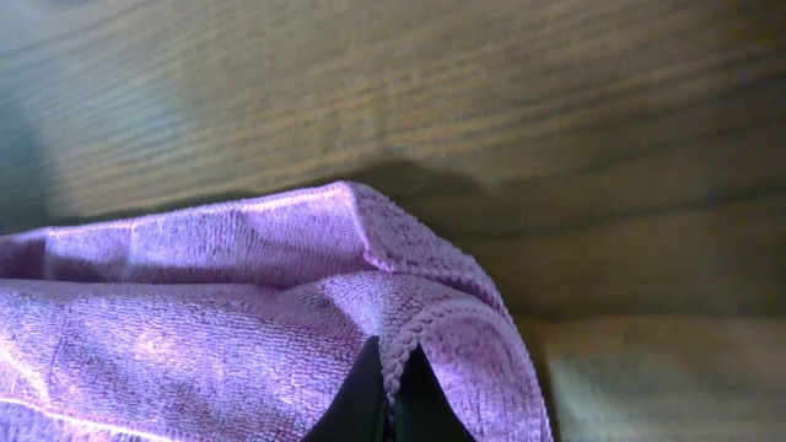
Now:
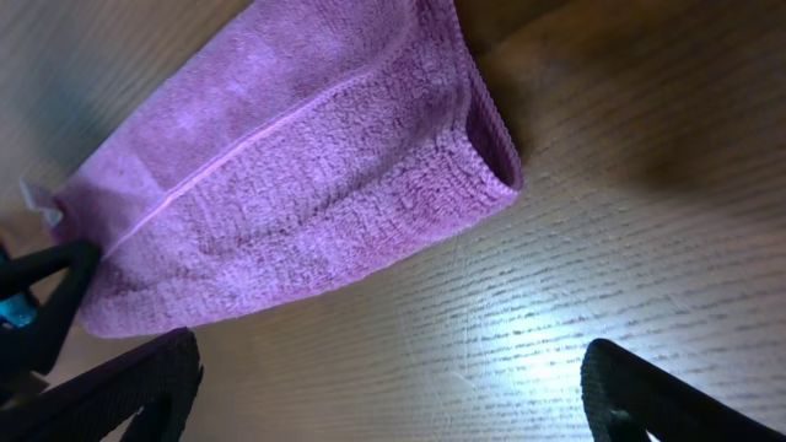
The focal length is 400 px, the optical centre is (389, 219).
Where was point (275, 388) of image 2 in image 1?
out of view
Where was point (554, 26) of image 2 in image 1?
[637, 335]
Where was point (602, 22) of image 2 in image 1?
[694, 358]
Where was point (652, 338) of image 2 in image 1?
out of view
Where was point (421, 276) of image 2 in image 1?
out of view
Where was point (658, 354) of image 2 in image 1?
out of view
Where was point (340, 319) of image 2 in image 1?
out of view
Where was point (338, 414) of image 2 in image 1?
out of view
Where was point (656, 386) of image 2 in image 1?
on the gripper
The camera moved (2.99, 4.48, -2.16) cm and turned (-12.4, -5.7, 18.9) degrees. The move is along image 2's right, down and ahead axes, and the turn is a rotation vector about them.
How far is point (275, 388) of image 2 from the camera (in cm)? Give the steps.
In image 1: out of view, so can't triangulate
Depth by eye ~ 23.9 cm
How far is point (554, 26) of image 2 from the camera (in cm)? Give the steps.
In image 1: (637, 335)
Lens distortion: small
Without the rotation = (637, 335) rotated by (12.4, 5.7, -18.9) degrees = (702, 155)
Shift in x = 702 - 554 = 148 px
Pixels from centre = 702 - 389 = 313 px
Depth = (focal length * move right - pixels from centre * move ahead) / shift = (400 * 2.99 - 313 * (-2.16)) / 148 = (1196 - (-676.08)) / 148 = 1872.08 / 148 = 12.6 cm
